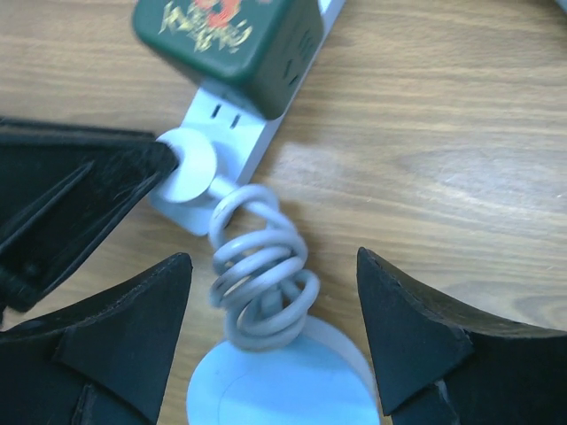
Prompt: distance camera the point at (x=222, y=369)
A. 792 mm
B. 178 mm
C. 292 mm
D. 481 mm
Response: B

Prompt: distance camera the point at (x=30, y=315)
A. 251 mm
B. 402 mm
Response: A

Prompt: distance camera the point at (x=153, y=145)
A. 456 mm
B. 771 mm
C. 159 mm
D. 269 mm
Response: C

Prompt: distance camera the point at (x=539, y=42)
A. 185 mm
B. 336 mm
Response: A

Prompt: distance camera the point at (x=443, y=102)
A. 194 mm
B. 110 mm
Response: A

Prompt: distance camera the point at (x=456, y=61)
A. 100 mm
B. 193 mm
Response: B

